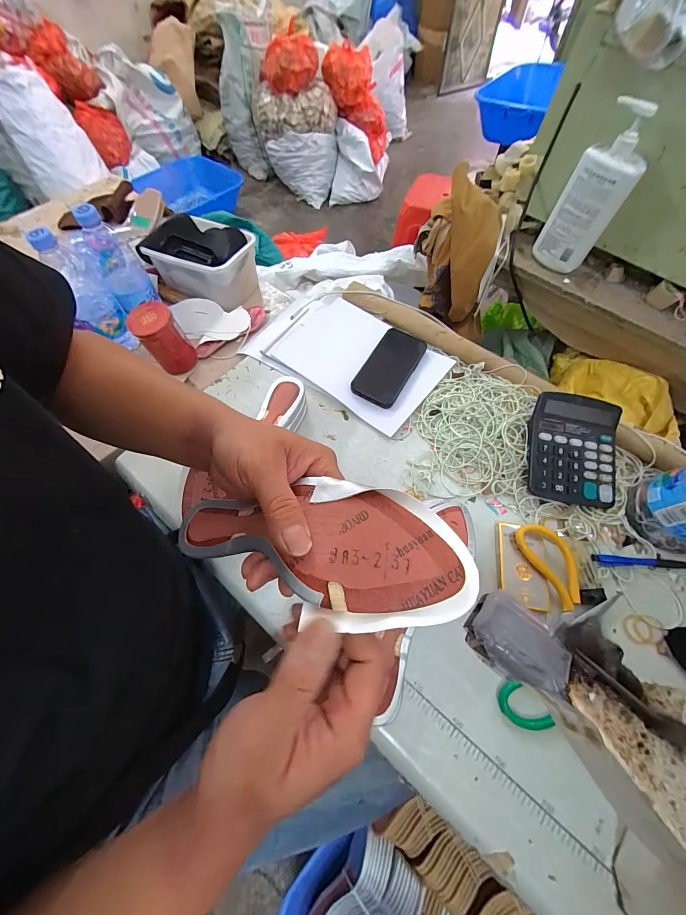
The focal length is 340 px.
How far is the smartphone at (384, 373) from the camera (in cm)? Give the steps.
Opposite edges: (409, 334), (367, 401)
True size parallel to the image plane: about 13.1 cm
Size in pixels = sqrt((409 - 367)^2 + (401 - 334)^2) = 79 px
Distance from the camera = focal length * true size / size in pixels = 340 * 13.1 / 79 = 56.4 cm
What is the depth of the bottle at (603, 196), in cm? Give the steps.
Opposite edges: (653, 102), (548, 269)
True size parallel to the image plane: about 40.4 cm
Size in pixels = sqrt((653 - 548)^2 + (269 - 102)^2) = 197 px
Distance from the camera = focal length * true size / size in pixels = 340 * 40.4 / 197 = 69.7 cm
